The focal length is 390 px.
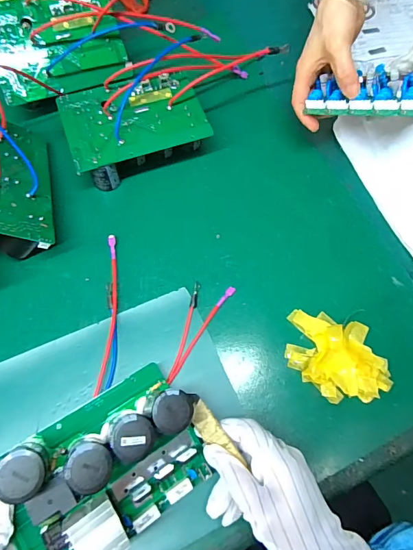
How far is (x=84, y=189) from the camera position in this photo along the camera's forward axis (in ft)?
1.502

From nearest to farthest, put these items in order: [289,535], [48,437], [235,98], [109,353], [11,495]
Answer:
[11,495] → [289,535] → [48,437] → [109,353] → [235,98]

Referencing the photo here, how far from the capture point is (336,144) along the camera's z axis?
0.500m

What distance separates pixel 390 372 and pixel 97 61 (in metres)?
0.502

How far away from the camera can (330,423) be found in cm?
39.5

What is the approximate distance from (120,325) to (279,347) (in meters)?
0.170

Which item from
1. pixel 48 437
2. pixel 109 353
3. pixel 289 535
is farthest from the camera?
pixel 109 353

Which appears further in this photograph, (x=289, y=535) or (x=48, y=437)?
(x=48, y=437)

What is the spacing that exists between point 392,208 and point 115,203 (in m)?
0.335

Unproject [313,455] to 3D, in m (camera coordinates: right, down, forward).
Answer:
(0.101, 0.171, 0.385)

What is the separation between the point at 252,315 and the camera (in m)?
0.428

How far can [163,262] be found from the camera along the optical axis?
43.8 cm

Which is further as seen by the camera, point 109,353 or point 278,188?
point 278,188

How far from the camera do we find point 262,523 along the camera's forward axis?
0.303 m

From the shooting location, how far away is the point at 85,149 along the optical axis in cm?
41.8

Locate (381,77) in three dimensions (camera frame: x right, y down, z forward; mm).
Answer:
(177, -201, 383)

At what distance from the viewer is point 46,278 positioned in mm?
429

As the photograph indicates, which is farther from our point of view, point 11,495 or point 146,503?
point 146,503

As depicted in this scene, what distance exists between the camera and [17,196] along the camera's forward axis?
0.388m

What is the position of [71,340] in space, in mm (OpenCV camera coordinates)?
(-140, 67, 404)

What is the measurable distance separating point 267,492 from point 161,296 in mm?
206

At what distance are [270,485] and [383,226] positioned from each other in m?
0.316

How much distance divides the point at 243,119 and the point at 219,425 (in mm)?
374
